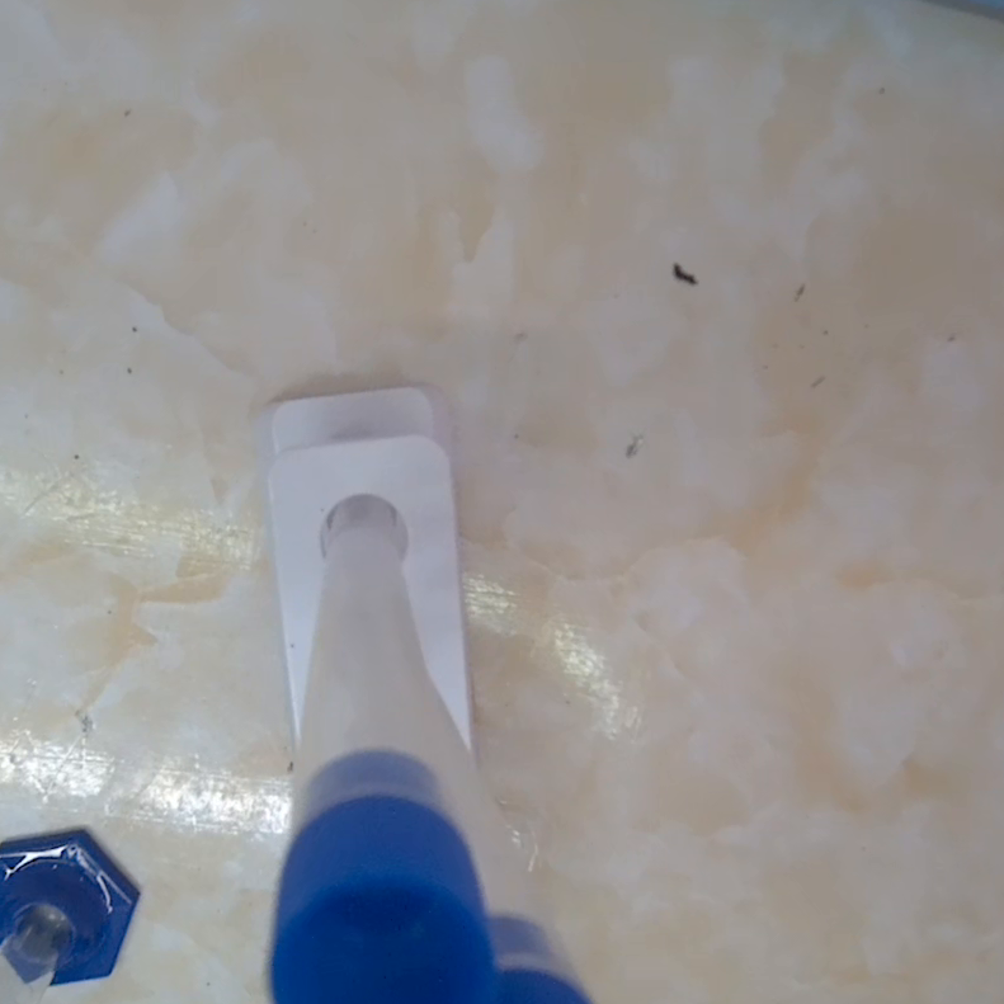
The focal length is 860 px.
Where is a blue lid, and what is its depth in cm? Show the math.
Pixel: (378, 905)
Edge pixels: (276, 913), (482, 913)
Apparent size = 482 - 276 = 206 px
True size ≈ 1.3 cm
Depth = focal length * true size / apparent size = 860 * 1.3 / 206 = 5.4 cm
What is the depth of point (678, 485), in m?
0.219
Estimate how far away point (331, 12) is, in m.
0.196
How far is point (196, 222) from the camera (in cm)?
20.3
